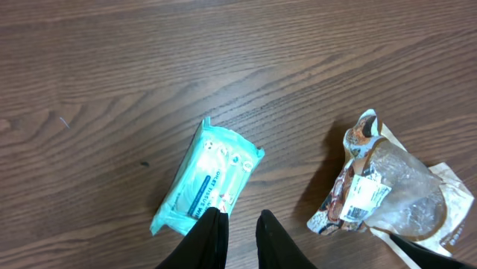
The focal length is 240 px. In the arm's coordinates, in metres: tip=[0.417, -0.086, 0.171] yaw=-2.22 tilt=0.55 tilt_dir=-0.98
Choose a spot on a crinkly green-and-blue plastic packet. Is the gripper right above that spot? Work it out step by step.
Crinkly green-and-blue plastic packet: at (222, 158)
Where the gripper would land: (208, 177)
Gap right in the image ≈ 0.014 m
Gap up in the image ≈ 0.019 m
Image right, in the arm's axes = (cos(yaw), sin(yaw)) = (cos(-2.22), sin(-2.22)) = (-0.605, -0.797)
Image up, in the arm's axes = (-sin(yaw), cos(yaw)) = (0.797, -0.605)
Move = gap right × image right + gap up × image up = 0.014 × (-0.605, -0.797) + 0.019 × (0.797, -0.605) = (0.007, -0.023) m
Target = tip + move = (0.417, -0.086) + (0.007, -0.023) = (0.424, -0.109) m
Length of the move = √(0.007² + (-0.023)²) = 0.024 m
Lined up (within 0.02 m)? 0.024 ≥ 0.02, so no
